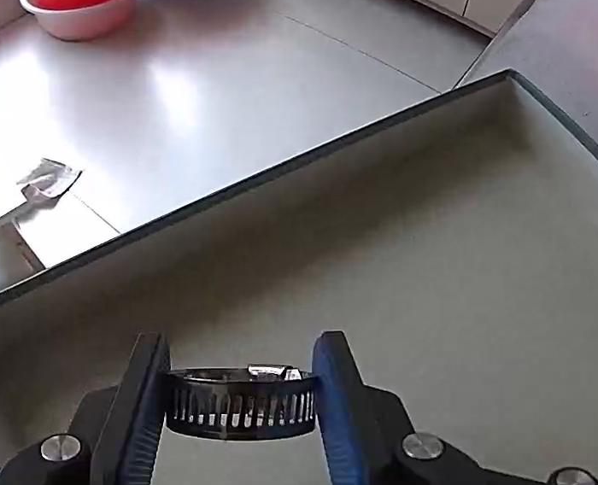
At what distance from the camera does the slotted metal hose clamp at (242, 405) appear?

The camera is 10.0cm from the slotted metal hose clamp at (242, 405).

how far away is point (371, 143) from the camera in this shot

22.0cm or so.

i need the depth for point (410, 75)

117.1cm from the camera.

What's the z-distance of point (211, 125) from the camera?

Looks like 102.0cm.

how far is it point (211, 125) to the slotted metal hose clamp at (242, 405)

It's about 97.2cm.

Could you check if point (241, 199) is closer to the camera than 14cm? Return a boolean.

false

